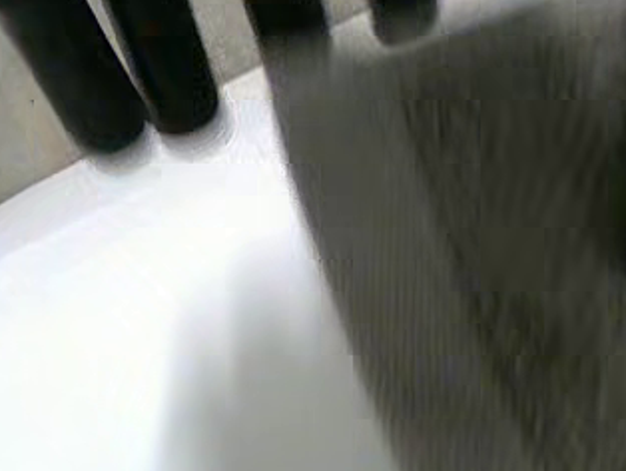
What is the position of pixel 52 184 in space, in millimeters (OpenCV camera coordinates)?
(-180, -36, 551)

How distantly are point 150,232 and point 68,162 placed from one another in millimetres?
237

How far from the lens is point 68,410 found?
25.6 centimetres

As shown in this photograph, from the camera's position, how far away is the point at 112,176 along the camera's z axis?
49.4 cm

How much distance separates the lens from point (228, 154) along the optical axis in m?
0.41

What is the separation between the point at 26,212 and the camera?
1.710 feet

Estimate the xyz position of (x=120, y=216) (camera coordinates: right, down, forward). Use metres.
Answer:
(-0.099, -0.010, 0.409)

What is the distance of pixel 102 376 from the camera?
0.866 feet

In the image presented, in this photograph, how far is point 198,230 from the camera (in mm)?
340

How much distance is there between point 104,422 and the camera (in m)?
0.24

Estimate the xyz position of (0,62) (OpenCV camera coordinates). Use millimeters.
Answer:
(-215, -119, 545)

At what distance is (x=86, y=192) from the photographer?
19.42 inches

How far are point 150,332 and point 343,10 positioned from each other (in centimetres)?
34.9

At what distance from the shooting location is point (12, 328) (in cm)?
34.5
